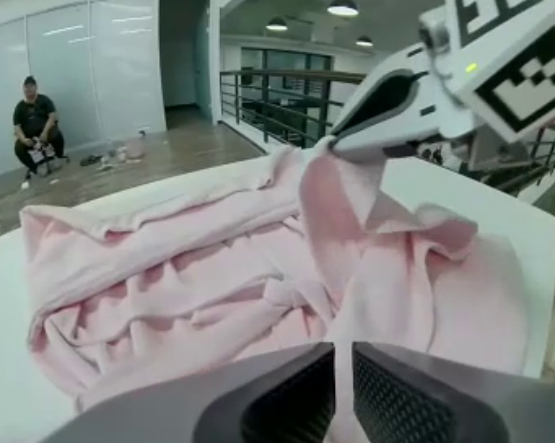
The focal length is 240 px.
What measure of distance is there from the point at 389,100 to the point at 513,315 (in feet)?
0.86

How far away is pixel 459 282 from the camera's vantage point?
222 mm

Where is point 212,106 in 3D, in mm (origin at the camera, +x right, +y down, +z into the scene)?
(-1318, -2193, 4630)

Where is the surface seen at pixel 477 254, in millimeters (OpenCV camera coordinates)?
(259, 45, 252)

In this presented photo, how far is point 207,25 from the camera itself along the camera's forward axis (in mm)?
3903

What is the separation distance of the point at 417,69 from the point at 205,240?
0.28 m

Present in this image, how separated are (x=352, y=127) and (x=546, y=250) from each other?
403mm

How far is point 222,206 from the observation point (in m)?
0.36

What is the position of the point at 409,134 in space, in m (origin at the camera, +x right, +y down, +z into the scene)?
(0.093, -0.065, 0.155)

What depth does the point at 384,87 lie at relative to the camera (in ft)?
0.61

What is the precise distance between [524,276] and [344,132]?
0.31 m

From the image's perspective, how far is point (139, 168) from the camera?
9.290ft

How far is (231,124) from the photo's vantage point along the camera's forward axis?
4.24 metres

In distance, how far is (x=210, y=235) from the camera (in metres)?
0.31

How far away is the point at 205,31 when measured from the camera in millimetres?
4031

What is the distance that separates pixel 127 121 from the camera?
4103 millimetres

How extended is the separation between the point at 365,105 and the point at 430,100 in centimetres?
6.5
